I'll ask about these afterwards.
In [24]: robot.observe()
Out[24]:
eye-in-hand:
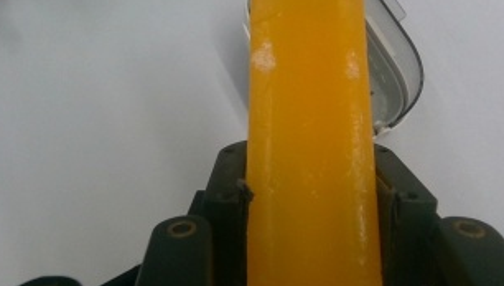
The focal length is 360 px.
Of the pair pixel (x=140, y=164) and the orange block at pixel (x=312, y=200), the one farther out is pixel (x=140, y=164).
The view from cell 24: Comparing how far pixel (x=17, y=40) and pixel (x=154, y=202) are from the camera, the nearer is pixel (x=154, y=202).
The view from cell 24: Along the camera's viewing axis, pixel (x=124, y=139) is 25.2 centimetres out.
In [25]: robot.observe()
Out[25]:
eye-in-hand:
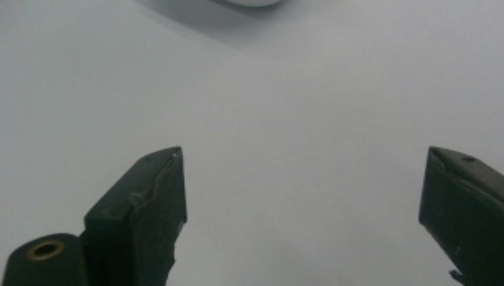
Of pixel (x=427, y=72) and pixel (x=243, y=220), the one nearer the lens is pixel (x=243, y=220).
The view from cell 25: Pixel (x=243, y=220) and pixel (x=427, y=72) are 14.4 centimetres apart.
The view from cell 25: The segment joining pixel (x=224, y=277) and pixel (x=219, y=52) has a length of 14.6 centimetres.
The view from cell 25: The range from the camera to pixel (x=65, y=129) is 21.8 centimetres.
